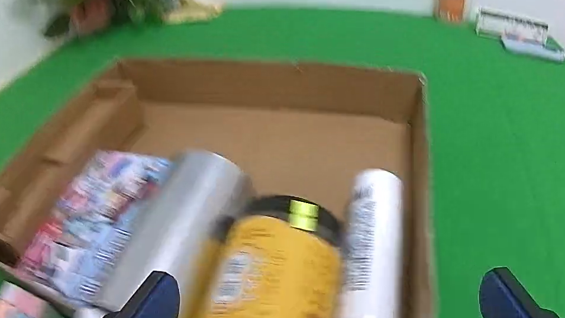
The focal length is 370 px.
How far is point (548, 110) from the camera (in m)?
0.570
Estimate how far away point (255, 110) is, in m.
0.557
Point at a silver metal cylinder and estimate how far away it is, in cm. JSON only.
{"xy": [176, 228], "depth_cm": 27.9}
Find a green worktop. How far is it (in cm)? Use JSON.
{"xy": [533, 181], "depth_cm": 44.1}
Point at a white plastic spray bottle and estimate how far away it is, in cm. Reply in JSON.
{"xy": [371, 258], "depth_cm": 27.3}
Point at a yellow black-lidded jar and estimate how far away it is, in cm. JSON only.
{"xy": [267, 280], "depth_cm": 21.4}
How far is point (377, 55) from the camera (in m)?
0.707
